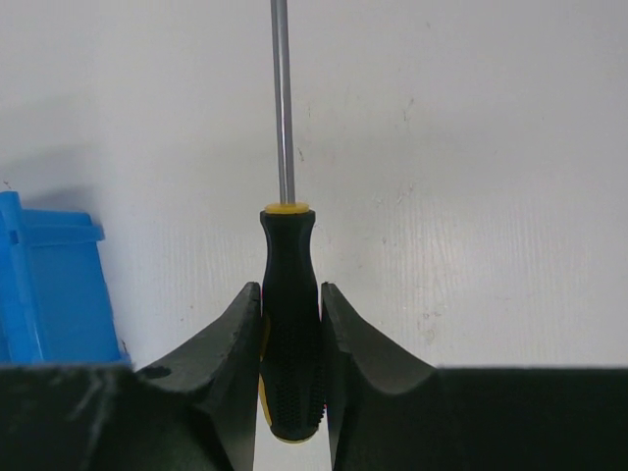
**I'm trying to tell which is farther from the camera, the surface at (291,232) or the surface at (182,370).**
The surface at (291,232).

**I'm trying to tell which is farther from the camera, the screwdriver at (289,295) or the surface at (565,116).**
The surface at (565,116).

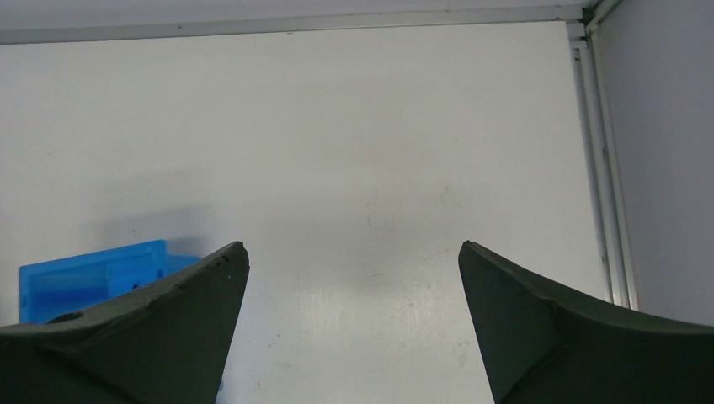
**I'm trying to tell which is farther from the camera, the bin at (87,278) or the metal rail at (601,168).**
The metal rail.

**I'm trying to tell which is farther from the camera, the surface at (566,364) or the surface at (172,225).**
The surface at (172,225).

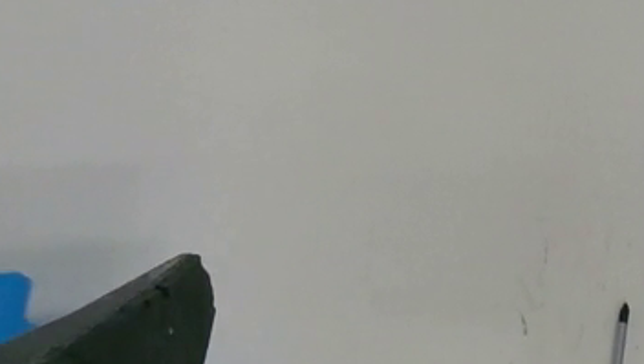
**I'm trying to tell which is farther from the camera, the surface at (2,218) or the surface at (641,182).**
The surface at (2,218).

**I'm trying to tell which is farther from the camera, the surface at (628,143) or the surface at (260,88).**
The surface at (260,88).

